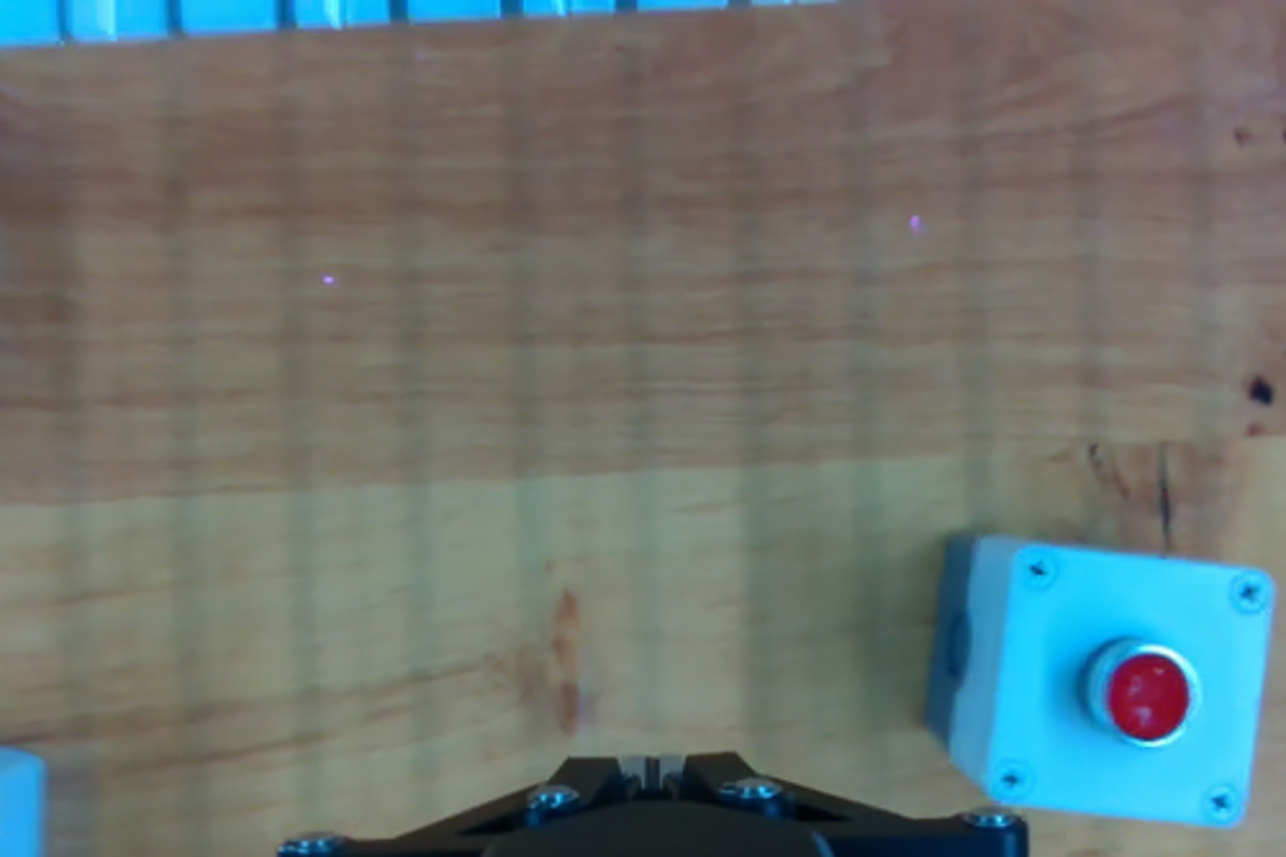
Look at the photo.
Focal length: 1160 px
Operator: For my lab report, what is the width of the red button at (x=1151, y=696)? Round it. Say it as you would aloud.
Robot: two centimetres
Operator: What depth would a depth sensor at the camera report for the red button at (x=1151, y=696)? Round it. Say it as you would aloud.
Robot: thirty-two centimetres
